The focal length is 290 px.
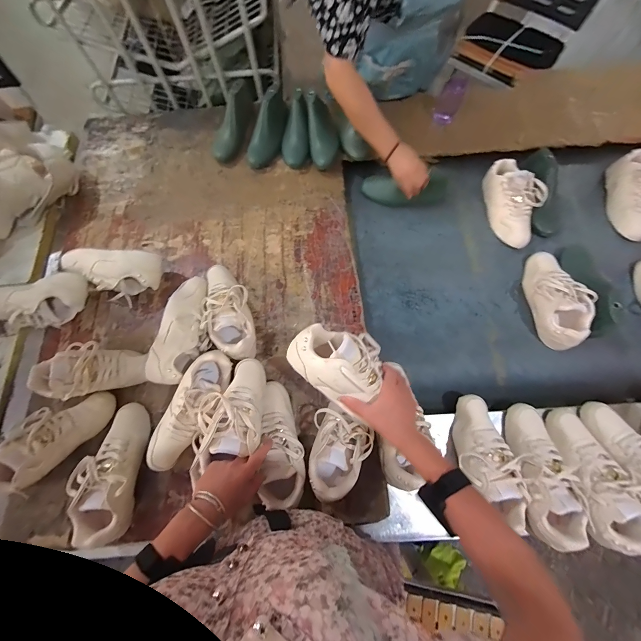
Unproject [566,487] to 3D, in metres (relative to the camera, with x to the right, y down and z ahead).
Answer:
(0.487, 0.331, 0.576)

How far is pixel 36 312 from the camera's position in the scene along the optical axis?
0.686 meters

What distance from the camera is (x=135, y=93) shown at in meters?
1.159

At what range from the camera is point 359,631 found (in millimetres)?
184

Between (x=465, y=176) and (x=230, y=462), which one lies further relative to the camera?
(x=465, y=176)

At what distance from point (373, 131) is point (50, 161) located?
889 mm

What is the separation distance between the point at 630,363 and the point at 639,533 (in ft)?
1.404

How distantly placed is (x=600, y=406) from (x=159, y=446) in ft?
3.138

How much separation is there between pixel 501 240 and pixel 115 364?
1066mm

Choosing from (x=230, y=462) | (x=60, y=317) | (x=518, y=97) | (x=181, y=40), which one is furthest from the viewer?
(x=518, y=97)

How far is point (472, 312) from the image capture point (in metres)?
0.788

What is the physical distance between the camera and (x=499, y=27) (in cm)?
134.1

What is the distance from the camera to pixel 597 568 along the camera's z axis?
4.151 feet

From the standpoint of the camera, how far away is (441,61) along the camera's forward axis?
2.934 ft

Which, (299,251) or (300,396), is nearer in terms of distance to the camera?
(300,396)

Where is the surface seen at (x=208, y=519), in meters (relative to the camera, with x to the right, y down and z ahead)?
(-0.161, 0.286, 0.419)

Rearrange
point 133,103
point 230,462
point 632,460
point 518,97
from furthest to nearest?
point 133,103, point 518,97, point 632,460, point 230,462

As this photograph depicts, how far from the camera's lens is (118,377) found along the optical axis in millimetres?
651

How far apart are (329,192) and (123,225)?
0.609m

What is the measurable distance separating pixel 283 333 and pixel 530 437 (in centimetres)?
58.8

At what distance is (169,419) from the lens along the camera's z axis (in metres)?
0.582

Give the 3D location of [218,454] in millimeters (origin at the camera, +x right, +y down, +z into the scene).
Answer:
(-176, 232, 503)

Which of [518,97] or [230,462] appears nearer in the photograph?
[230,462]
